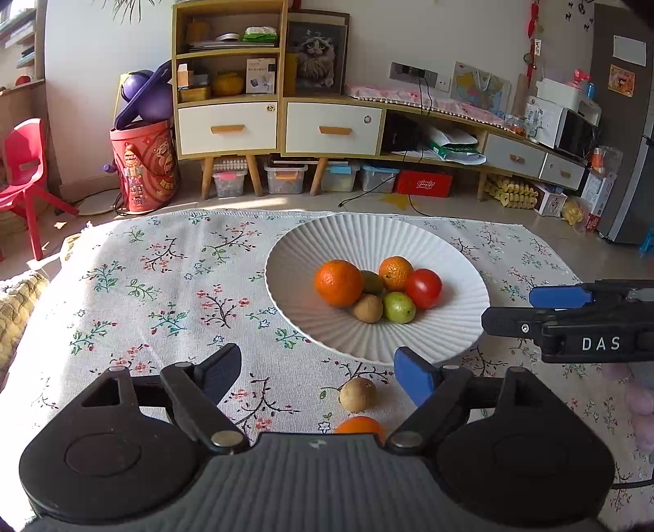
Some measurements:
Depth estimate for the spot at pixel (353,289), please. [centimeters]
24.8 centimeters
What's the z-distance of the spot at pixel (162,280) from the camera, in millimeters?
286 millimeters
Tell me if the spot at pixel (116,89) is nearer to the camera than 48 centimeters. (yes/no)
no
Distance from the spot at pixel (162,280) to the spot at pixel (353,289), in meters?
0.193 meters
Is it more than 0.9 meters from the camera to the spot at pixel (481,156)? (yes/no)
yes
